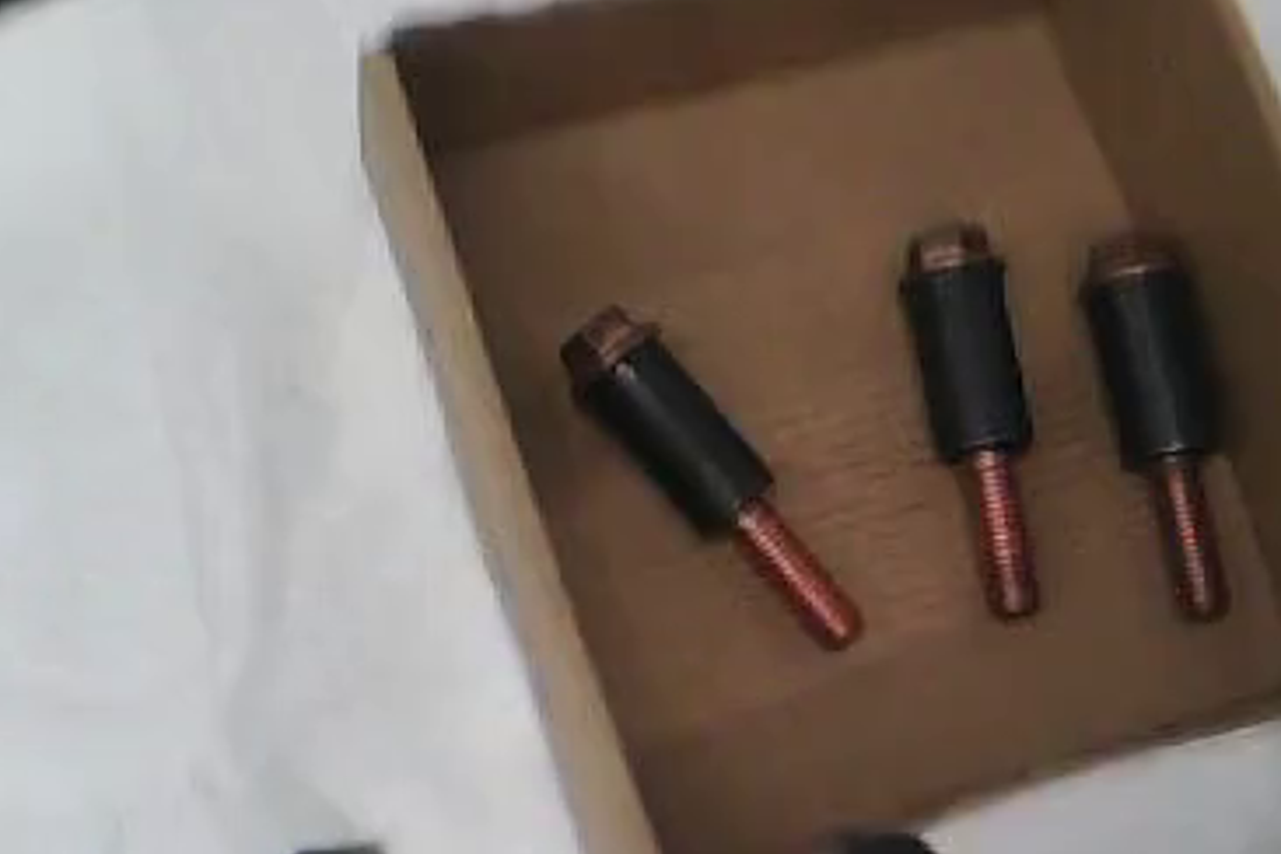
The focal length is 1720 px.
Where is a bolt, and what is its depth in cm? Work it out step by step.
Position in the image: (631, 379)
Endpoints: (586, 327), (846, 643)
Apparent span = sqrt((846 - 586)^2 + (643 - 327)^2) = 409 px
Actual span: about 7.6 cm
Depth = focal length * actual span / apparent span = 1720 * 7.6 / 409 = 32.0 cm
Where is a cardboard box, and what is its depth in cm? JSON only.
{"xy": [715, 159], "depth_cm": 34.7}
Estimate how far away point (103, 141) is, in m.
0.34
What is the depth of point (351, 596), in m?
0.32
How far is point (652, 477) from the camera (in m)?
0.32
